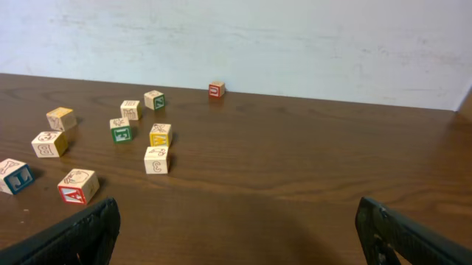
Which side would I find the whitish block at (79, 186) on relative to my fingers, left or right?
It's left for the whitish block at (79, 186).

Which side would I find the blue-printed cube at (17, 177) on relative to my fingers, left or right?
It's left for the blue-printed cube at (17, 177).

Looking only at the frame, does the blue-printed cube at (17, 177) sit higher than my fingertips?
Yes.

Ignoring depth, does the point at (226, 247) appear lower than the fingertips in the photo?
Yes.

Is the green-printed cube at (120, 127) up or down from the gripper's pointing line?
It's down in the gripper's frame.

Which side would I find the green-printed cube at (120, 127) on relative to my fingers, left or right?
It's left for the green-printed cube at (120, 127).

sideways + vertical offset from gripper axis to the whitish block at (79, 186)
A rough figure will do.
Move the gripper 18 cm left and 10 cm down.

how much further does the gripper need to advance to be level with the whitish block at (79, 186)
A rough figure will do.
Approx. 15 cm.

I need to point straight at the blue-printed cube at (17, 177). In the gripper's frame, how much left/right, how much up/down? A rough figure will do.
It's 27 cm left and 10 cm down.

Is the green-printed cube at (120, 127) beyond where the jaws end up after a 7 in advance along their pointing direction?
yes

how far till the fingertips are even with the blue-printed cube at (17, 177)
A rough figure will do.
The blue-printed cube at (17, 177) is 17 cm ahead.

